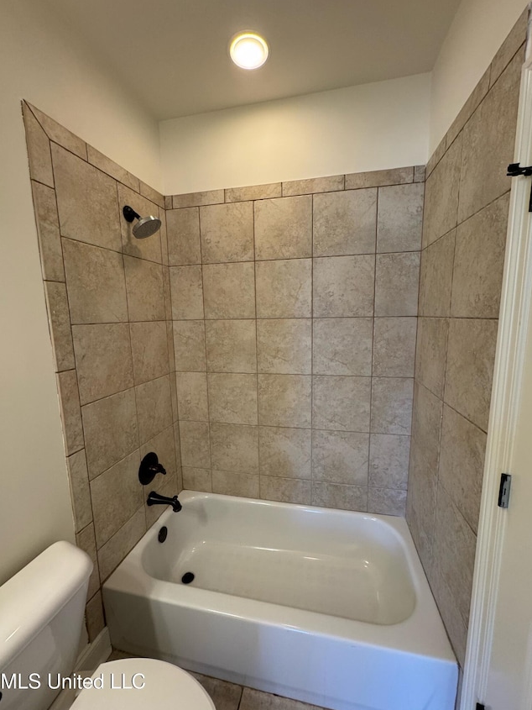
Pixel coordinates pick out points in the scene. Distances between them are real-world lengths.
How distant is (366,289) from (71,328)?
134cm

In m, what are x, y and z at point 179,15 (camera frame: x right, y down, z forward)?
(-0.31, -1.20, 1.04)

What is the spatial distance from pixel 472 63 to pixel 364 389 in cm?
130

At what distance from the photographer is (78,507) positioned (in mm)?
1140

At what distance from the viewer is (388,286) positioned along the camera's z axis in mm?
1497

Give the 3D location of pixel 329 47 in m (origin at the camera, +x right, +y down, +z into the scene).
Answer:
(0.26, -1.24, 1.19)

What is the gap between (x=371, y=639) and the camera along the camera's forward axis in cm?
103

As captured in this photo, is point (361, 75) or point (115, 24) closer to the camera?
point (115, 24)

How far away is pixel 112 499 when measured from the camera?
4.31ft

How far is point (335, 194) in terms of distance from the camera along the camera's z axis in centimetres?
149

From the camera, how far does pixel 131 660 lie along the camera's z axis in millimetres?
945

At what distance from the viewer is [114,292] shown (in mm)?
1310

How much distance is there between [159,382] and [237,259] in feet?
2.68

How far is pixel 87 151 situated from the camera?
117 centimetres

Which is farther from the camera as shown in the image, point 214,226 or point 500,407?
point 214,226

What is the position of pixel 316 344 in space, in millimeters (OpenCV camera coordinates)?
(281, -56, 1621)

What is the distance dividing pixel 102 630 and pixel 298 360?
1.52m

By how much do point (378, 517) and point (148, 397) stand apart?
4.70ft

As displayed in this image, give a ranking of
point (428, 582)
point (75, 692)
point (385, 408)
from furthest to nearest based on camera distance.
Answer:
point (385, 408) → point (428, 582) → point (75, 692)

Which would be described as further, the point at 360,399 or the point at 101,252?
the point at 360,399

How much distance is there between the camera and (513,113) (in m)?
0.71

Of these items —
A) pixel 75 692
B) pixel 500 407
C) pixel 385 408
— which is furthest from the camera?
pixel 385 408

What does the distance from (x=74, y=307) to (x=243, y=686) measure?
1662 millimetres
